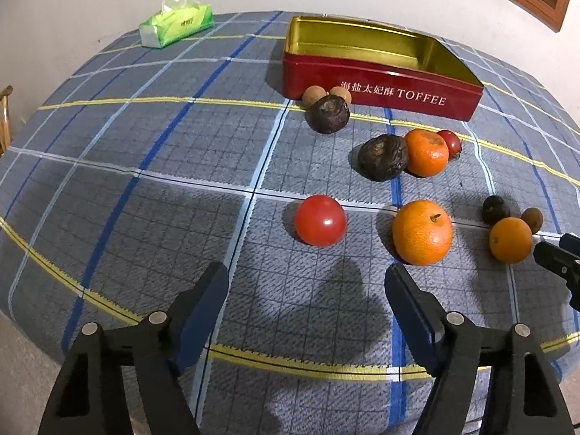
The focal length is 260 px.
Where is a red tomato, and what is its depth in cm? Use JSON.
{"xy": [320, 220], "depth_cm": 14.3}
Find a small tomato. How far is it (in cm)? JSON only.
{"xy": [450, 143], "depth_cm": 19.8}
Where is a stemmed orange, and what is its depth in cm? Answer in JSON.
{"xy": [422, 232], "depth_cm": 13.5}
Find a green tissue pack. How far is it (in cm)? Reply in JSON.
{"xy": [177, 24], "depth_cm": 35.4}
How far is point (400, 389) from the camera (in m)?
0.104
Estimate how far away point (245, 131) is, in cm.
22.0
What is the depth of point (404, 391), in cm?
10.3
